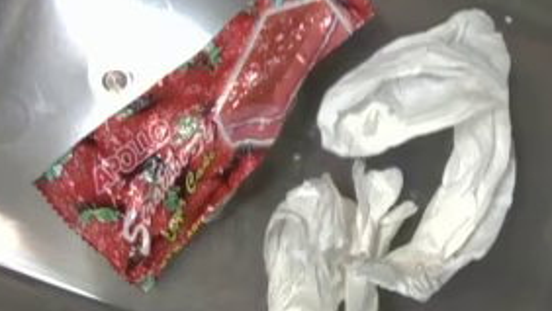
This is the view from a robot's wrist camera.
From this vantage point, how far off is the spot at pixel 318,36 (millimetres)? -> 223 millimetres.
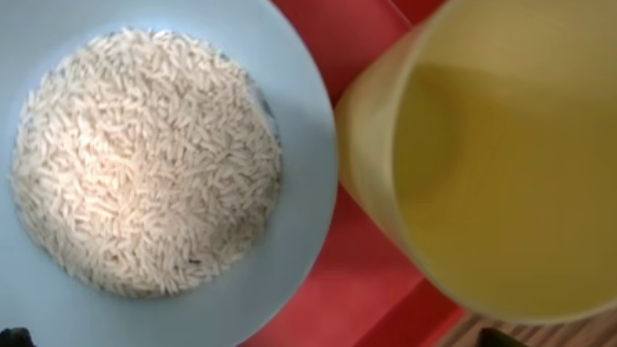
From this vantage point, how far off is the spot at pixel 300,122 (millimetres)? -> 141 millimetres.
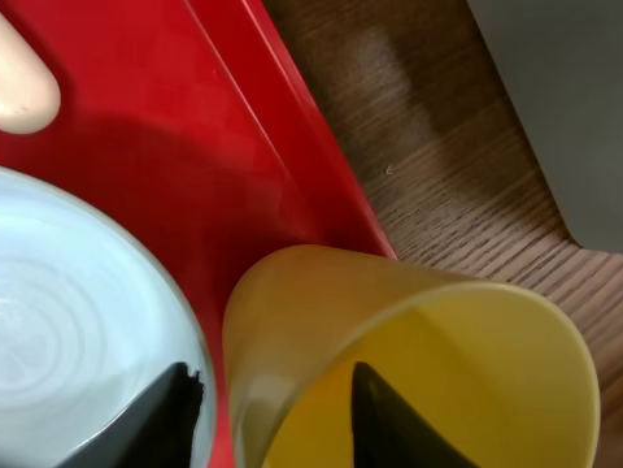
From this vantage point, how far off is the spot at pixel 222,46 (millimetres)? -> 128 millimetres.
